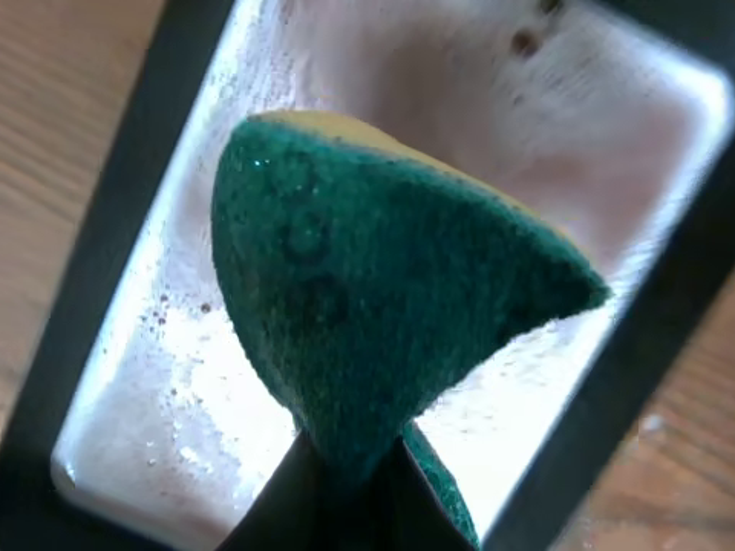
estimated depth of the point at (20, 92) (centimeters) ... 18.1
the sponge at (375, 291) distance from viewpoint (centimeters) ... 8.3
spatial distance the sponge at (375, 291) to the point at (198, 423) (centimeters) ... 15.0
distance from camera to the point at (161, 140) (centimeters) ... 18.0
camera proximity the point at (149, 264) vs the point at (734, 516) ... point at (149, 264)
